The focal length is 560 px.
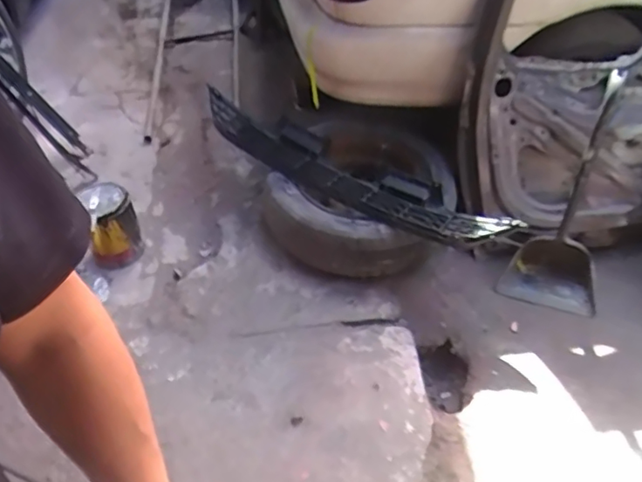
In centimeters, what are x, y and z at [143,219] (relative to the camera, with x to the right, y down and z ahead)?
(-56.0, -6.7, 175.2)

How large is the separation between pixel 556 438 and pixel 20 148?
55.86 inches

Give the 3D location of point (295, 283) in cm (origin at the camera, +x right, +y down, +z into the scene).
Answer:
(-7.5, 12.3, 161.2)

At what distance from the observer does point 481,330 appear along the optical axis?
1.56m

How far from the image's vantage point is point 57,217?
34.5cm

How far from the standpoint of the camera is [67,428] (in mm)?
431

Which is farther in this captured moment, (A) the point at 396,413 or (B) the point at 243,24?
(B) the point at 243,24

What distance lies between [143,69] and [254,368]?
5.130 feet

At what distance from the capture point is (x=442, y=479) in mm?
1257

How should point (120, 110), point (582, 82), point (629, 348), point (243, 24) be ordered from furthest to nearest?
1. point (243, 24)
2. point (120, 110)
3. point (582, 82)
4. point (629, 348)

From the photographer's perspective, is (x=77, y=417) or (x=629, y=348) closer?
(x=77, y=417)

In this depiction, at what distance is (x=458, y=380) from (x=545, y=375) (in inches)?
8.88

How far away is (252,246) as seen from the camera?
5.556 ft

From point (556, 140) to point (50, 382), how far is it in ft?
5.20

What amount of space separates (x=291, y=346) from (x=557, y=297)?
77.4 centimetres

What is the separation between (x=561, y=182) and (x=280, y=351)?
0.95 m

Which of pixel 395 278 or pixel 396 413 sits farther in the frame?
pixel 395 278

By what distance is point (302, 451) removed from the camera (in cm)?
128.5

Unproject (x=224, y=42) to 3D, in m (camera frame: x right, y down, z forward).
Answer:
(-0.449, -0.924, 2.585)

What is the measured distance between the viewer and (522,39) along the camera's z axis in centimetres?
166.5

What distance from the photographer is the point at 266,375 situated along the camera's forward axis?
1429mm

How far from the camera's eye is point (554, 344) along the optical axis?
4.946 ft

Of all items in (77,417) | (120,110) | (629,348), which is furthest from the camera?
(120,110)
